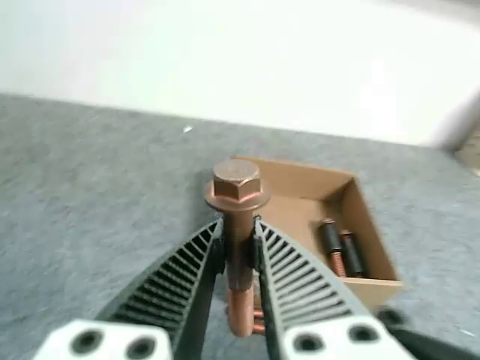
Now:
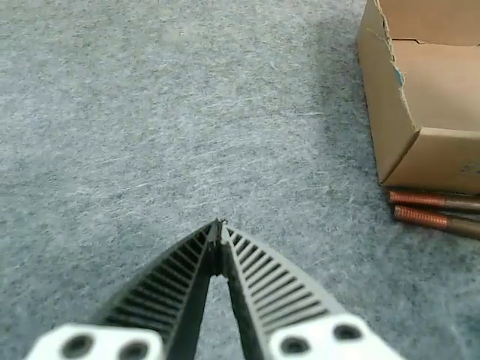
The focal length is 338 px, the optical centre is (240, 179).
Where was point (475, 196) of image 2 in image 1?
hidden
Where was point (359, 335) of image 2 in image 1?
on the gripper
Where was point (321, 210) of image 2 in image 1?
hidden
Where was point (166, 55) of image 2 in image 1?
[78, 193]
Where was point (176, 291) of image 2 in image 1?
on the gripper
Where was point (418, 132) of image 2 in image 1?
hidden
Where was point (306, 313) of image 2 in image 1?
on the gripper
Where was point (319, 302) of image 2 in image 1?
on the gripper
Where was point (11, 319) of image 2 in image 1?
out of view
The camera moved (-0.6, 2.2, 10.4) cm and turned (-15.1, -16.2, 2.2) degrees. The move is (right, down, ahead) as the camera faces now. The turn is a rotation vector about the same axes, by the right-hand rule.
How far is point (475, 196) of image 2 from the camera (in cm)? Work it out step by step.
In image 1: hidden, so can't triangulate
Depth by eye ≈ 20.3 cm
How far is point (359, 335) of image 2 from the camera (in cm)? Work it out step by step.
In image 1: it moves with the camera, so can't triangulate
Depth by eye ≈ 7.4 cm
